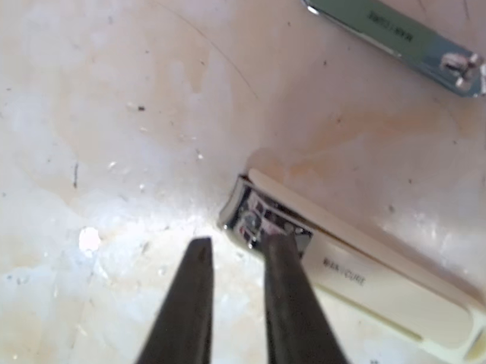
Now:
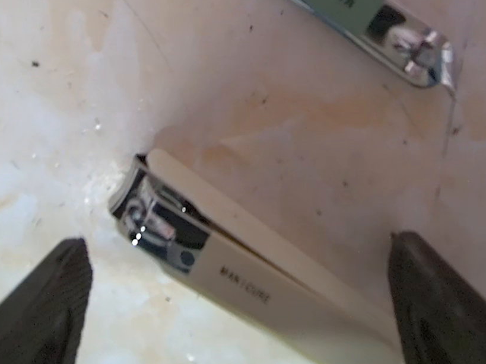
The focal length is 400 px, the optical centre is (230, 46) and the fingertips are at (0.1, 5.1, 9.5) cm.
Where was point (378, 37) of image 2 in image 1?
[434, 62]
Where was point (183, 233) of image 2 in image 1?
[286, 236]
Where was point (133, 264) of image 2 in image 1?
[234, 272]
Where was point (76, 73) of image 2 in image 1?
[178, 113]
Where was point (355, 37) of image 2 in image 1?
[415, 63]
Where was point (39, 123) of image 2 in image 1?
[145, 158]
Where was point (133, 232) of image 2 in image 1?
[250, 236]
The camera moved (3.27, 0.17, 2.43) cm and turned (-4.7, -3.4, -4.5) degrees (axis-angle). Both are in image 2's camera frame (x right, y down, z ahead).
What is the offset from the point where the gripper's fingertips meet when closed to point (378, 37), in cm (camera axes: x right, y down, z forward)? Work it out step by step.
Match in image 1: (434, 62)
Lens distortion: small
Corrected for the turn = (434, 62) rotated by (4.7, 3.4, 4.5) degrees = (464, 47)
Shift in x = 464 − 378 = 86 px
Pixels from centre = 464 − 230 = 234 px
Depth = (focal length × move right − pixels from centre × move ahead) / shift = (400 × 3.27 − 234 × 2.43) / 86 = (1308 − 568.62) / 86 = 739.38 / 86 = 8.6 cm
Right of the camera = (x − centre x) × depth / focal length = (378 − 230) × 8.6 / 400 = 3.2 cm
Down from the camera = (y − centre y) × depth / focal length = (37 − 46) × 8.6 / 400 = -0.2 cm
Offset = (right, down, depth) − fingertips = (3.2, -0.2, 8.6) − (0.1, 5.1, 9.5) = (3.1, -5.3, -0.9) cm
Between the fingers? no
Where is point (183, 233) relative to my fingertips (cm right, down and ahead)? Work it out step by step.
Match in image 1: (286, 236)
Lens distortion: small
Corrected for the turn = (286, 236) rotated by (4.7, 3.4, 4.5) degrees = (295, 203)
Shift in x = 295 − 183 = 112 px
Pixels from centre = 295 − 230 = 65 px
Depth = (focal length × move right − pixels from centre × move ahead) / shift = (400 × 3.27 − 65 × 2.43) / 112 = (1308 − 157.95) / 112 = 1150.05 / 112 = 10.3 cm
Right of the camera ≈ -1.2 cm
Down from the camera ≈ 4.5 cm
Offset = (right, down, depth) − fingertips = (-1.2, 4.5, 10.3) − (0.1, 5.1, 9.5) = (-1.3, -0.6, 0.8) cm
Between the fingers? maybe
